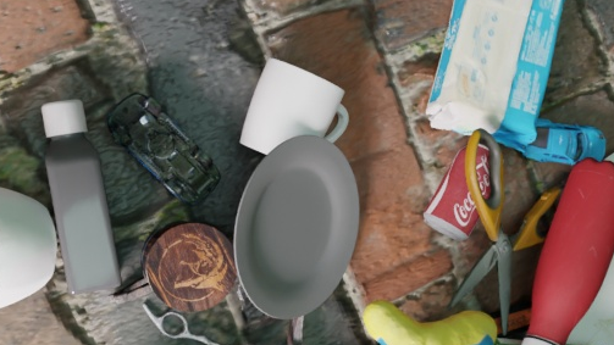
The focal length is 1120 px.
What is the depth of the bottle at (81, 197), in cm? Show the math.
Opposite edges: (60, 100), (96, 292)
Actual span parallel to the image plane ≈ 17.9 cm
Span in pixels = sqrt((96 - 60)^2 + (292 - 100)^2) = 195 px
Depth = focal length * actual span / span in pixels = 1120 * 17.9 / 195 = 102.8 cm
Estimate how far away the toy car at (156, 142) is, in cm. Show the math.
Opposite edges: (118, 102), (207, 195)
Actual span parallel to the image plane ≈ 12.4 cm
Span in pixels = sqrt((207 - 118)^2 + (195 - 102)^2) = 129 px
Depth = focal length * actual span / span in pixels = 1120 * 12.4 / 129 = 107.7 cm
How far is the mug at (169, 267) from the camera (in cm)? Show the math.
Opposite edges: (114, 292), (230, 292)
Actual span parallel to the image plane ≈ 10.8 cm
Span in pixels = 230 - 114 = 116 px
Depth = focal length * actual span / span in pixels = 1120 * 10.8 / 116 = 104.3 cm
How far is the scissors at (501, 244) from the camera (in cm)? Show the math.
Opposite edges: (559, 186), (503, 332)
Actual span parallel to the image plane ≈ 16.3 cm
Span in pixels = sqrt((559 - 503)^2 + (332 - 186)^2) = 156 px
Depth = focal length * actual span / span in pixels = 1120 * 16.3 / 156 = 117.0 cm
